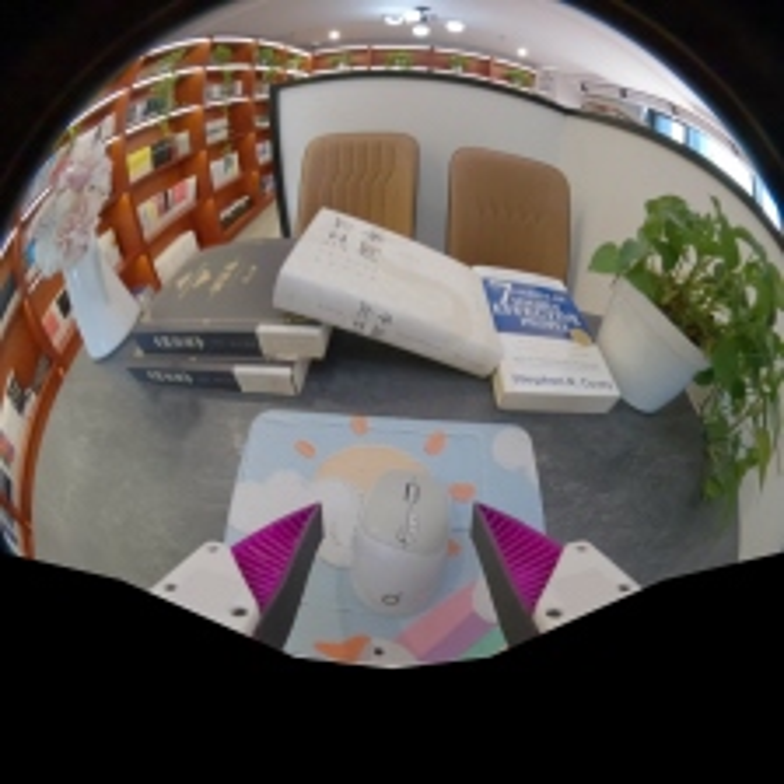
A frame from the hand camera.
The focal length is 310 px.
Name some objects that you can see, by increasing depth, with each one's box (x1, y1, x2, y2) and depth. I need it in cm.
white computer mouse: [350, 472, 452, 616]; 17.4 cm
colorful mouse pad: [224, 410, 542, 665]; 23.8 cm
thick white book: [273, 210, 500, 378]; 24.4 cm
dark gray book: [126, 350, 308, 396]; 26.0 cm
dark gray book: [133, 238, 332, 360]; 26.6 cm
thick white book: [472, 266, 620, 413]; 27.8 cm
brown chair: [448, 147, 570, 284]; 72.2 cm
brown chair: [298, 133, 420, 238]; 87.0 cm

